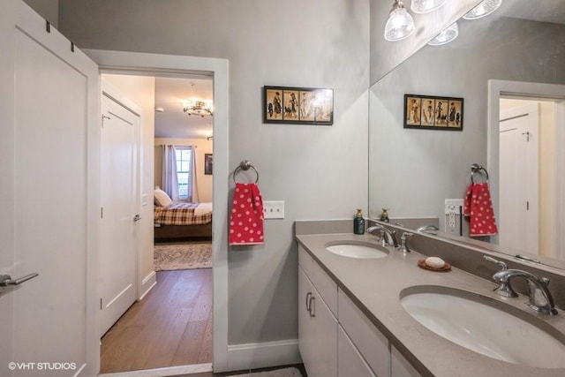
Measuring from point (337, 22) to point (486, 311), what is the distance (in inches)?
73.7

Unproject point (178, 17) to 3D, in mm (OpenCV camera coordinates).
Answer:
(-679, -1120, 1532)

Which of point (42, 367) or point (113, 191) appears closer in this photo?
point (42, 367)

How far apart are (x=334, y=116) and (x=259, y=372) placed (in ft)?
6.03

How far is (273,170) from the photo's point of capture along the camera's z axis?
164cm

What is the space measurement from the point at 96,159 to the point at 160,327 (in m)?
1.51

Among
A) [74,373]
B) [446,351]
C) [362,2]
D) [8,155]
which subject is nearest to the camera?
[446,351]

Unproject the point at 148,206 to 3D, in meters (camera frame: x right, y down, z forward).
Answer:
(-1.57, 0.21, 2.75)

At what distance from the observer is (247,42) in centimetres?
159

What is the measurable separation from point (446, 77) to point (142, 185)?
109 inches

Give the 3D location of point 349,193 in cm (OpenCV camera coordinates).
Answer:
(49, 4, 174)

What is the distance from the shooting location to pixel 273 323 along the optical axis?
166cm

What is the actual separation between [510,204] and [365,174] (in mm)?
903

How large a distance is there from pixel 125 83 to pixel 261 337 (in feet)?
8.17

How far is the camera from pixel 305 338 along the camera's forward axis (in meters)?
1.43

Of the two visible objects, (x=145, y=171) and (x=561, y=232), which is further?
(x=145, y=171)

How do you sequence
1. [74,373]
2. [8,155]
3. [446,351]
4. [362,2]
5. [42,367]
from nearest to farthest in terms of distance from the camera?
[446,351], [8,155], [42,367], [74,373], [362,2]

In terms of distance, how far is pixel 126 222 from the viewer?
225cm

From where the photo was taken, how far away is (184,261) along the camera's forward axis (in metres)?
3.71

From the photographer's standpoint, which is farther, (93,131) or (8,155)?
(93,131)

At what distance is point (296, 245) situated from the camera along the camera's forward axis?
168cm

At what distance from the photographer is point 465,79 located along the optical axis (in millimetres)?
1092

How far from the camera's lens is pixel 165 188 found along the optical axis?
23.3 ft
